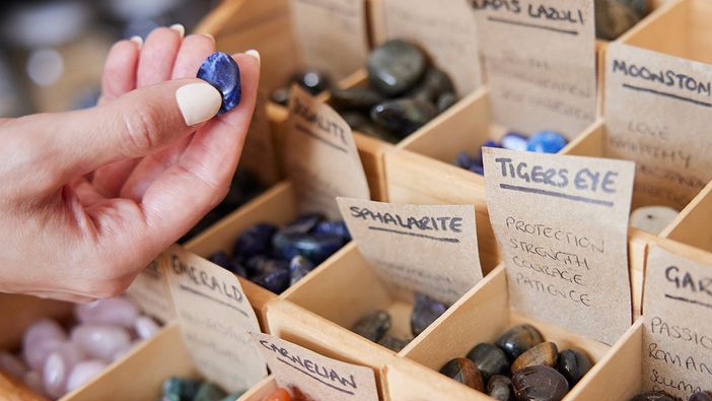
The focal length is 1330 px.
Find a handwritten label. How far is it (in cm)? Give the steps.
Position in the image: (564, 237)
Edges: (529, 153), (607, 342)
Size in the image = √((607 − 529)² + (342 − 153)²) = 204 px
True size ≈ 8.0 cm
Depth = focal length × true size ÷ size in the image = 1330 × 8.0 ÷ 204 = 52.2 cm
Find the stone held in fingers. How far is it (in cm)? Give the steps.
Position in the image: (223, 78)
Edges: (212, 54), (234, 107)
Size in the image = √((234 − 212)² + (107 − 54)²) = 57 px
True size ≈ 2.3 cm
Depth = focal length × true size ÷ size in the image = 1330 × 2.3 ÷ 57 = 53.7 cm
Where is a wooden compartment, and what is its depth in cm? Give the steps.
Position in the image: (341, 310)
Edges: (268, 306), (456, 312)
Size in the image = √((456 − 268)² + (312 − 306)²) = 188 px
True size ≈ 8.1 cm
Depth = focal length × true size ÷ size in the image = 1330 × 8.1 ÷ 188 = 57.3 cm
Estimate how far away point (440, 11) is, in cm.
65.8
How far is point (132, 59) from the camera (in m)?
0.590
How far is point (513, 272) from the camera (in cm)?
55.1
